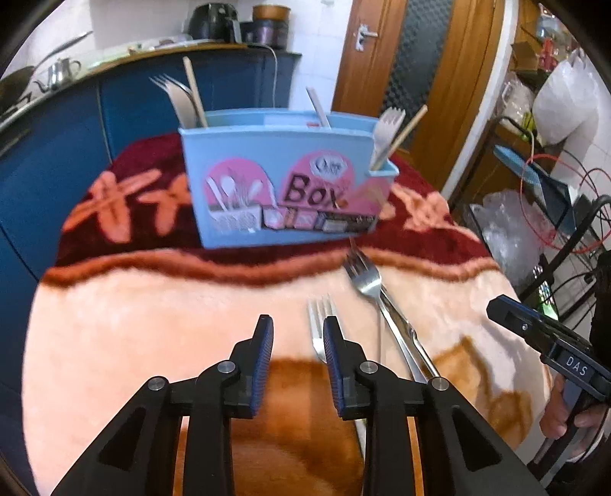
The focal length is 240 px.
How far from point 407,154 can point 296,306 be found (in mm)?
1458

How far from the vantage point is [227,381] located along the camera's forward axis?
7.0 cm

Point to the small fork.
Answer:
(319, 321)

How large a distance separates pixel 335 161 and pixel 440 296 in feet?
0.537

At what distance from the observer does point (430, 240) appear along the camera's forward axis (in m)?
0.257

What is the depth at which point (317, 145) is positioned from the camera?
6.15 inches

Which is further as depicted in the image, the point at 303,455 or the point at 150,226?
the point at 150,226

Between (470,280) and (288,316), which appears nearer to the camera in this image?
(288,316)

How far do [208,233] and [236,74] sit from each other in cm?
97.0

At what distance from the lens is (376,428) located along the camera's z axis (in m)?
0.050

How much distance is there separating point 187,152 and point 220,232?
79mm

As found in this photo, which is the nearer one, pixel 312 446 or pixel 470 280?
pixel 312 446

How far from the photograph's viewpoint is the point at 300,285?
0.191 metres

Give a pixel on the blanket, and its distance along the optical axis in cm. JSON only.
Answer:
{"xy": [115, 324], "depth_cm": 13.9}

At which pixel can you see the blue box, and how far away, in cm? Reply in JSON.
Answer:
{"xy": [283, 183], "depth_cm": 17.4}

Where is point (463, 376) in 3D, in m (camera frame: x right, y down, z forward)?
(0.142, 0.100, 0.150)

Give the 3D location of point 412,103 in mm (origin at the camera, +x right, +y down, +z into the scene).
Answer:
(652, -915, 1024)

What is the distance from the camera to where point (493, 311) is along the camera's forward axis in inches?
5.42

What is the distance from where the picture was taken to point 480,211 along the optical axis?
436 millimetres

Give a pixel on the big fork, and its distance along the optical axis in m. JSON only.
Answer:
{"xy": [365, 279], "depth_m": 0.196}

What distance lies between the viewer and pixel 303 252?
8.54 inches
